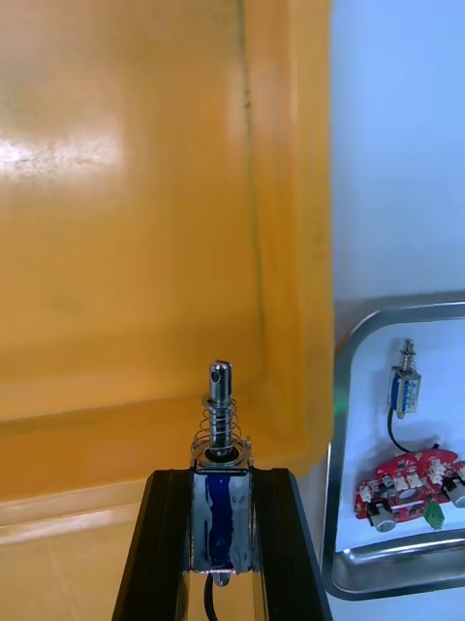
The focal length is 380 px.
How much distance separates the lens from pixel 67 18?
0.182 m

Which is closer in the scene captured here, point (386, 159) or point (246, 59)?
point (246, 59)

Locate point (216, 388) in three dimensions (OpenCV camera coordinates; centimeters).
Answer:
(-0.2, 2.2, 9.5)

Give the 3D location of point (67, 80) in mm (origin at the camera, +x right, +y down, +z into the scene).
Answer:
(-79, -112, 190)

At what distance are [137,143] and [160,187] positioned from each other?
26 millimetres

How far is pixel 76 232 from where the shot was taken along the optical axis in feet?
0.703

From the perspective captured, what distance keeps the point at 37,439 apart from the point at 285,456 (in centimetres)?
15.2

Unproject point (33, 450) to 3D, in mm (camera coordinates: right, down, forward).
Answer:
(-113, 89, 224)

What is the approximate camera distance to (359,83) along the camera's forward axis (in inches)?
8.21

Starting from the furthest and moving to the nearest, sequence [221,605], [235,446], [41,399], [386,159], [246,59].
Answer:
1. [221,605]
2. [41,399]
3. [386,159]
4. [246,59]
5. [235,446]

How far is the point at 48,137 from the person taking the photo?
0.197 m

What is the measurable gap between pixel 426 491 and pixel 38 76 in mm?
388

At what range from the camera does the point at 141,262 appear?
0.224 m

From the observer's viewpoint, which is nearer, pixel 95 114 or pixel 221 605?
pixel 95 114

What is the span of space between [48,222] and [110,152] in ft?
0.170

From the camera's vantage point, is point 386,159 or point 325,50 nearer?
point 325,50

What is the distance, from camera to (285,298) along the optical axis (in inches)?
7.64

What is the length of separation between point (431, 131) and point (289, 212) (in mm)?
124

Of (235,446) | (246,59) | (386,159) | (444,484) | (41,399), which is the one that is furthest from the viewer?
(444,484)

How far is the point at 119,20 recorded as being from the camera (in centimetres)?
18.5

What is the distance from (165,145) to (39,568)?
0.320 m

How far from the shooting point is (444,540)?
0.332 metres

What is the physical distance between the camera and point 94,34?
186 millimetres
